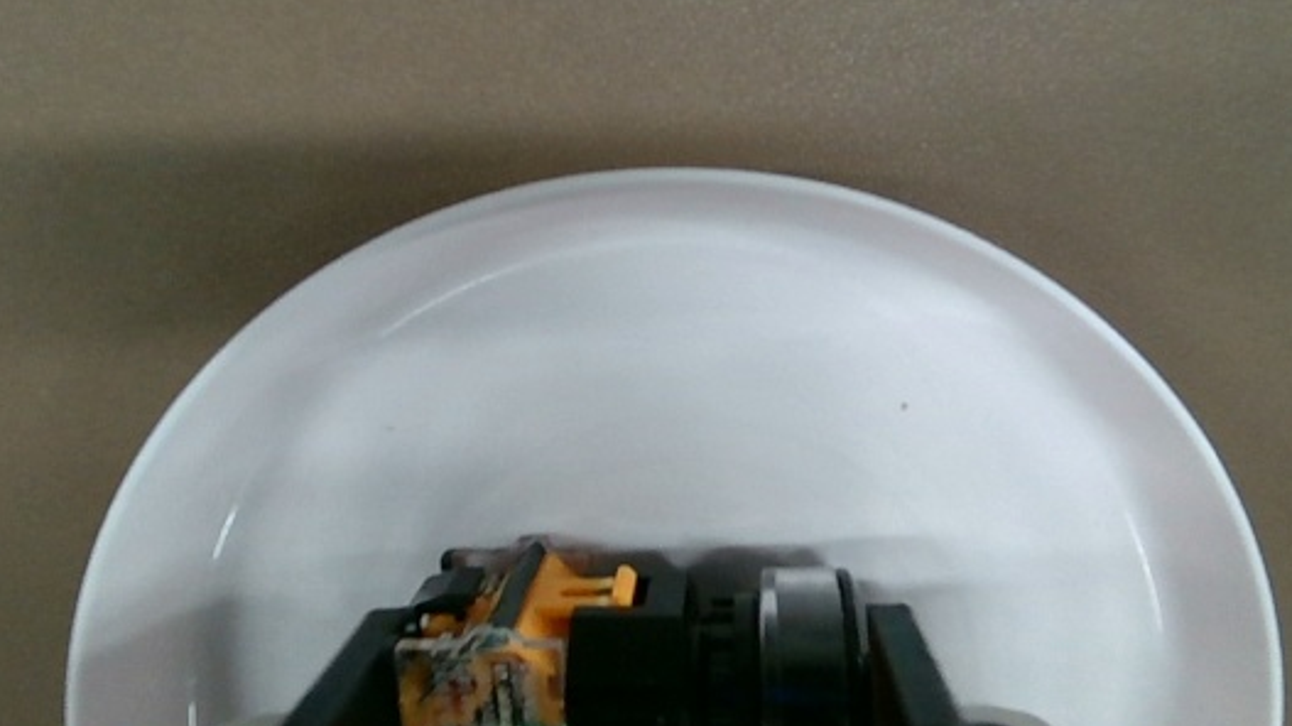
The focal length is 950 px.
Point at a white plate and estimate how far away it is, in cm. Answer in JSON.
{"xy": [682, 361], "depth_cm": 14.9}
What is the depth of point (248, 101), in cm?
14.3
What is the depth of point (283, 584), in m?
0.155
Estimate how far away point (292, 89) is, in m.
0.142
